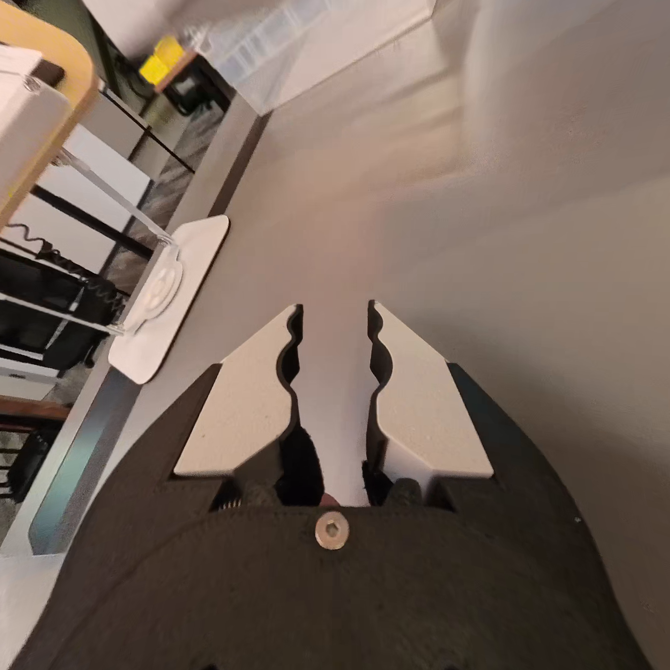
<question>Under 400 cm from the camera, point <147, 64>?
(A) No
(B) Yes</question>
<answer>B</answer>
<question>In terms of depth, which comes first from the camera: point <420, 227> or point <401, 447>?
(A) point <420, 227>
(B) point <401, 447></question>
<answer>B</answer>
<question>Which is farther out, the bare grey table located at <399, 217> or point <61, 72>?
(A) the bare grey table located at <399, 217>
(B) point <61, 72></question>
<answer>B</answer>
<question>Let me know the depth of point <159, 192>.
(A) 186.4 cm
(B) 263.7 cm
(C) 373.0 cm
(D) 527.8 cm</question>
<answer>C</answer>
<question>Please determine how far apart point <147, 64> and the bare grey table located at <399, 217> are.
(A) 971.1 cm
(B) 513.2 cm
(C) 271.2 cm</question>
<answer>C</answer>
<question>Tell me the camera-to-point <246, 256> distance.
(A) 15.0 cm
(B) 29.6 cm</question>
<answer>B</answer>
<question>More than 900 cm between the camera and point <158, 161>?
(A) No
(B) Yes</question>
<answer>A</answer>
